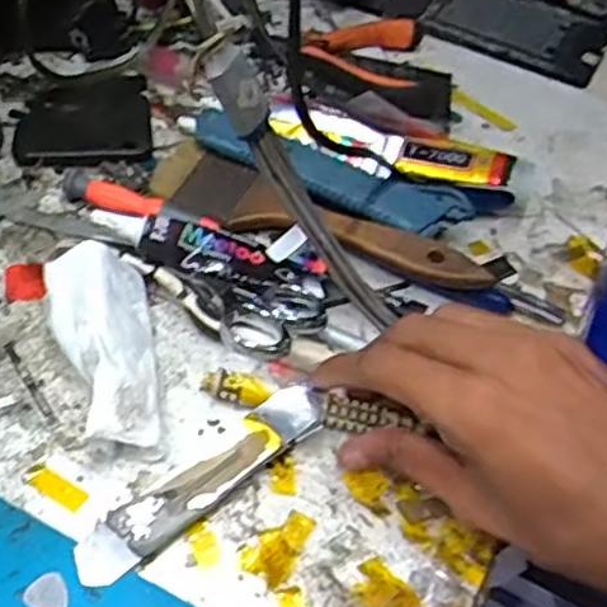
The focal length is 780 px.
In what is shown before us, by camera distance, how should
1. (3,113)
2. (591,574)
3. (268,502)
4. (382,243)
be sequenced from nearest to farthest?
(591,574)
(268,502)
(382,243)
(3,113)

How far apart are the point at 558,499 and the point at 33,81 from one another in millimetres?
362

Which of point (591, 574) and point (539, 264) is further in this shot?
point (539, 264)

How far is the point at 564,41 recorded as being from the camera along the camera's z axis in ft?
1.859

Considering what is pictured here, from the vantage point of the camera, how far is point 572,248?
430mm

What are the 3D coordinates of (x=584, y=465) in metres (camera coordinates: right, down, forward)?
(0.084, 0.050, 0.246)

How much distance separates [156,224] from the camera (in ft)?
1.172

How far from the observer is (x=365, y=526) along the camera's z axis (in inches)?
11.87

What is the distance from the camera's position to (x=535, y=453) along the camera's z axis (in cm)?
24.6

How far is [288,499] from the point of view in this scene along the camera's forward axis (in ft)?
0.995

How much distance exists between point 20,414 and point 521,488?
192 mm

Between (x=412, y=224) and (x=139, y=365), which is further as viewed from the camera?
(x=412, y=224)

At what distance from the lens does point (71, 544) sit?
273 millimetres

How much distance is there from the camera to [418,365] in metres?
0.272

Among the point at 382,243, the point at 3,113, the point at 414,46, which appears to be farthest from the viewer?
the point at 414,46

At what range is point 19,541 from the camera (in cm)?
26.9

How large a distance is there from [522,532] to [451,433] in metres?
0.042

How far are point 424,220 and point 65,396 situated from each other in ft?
0.632

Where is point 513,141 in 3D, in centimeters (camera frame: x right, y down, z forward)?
(12.1, -9.4, 49.2)

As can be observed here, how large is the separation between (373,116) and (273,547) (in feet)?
0.862

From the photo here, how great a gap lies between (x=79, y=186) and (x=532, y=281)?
232mm

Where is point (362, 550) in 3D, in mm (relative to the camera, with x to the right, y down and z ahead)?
(22, 94, 294)
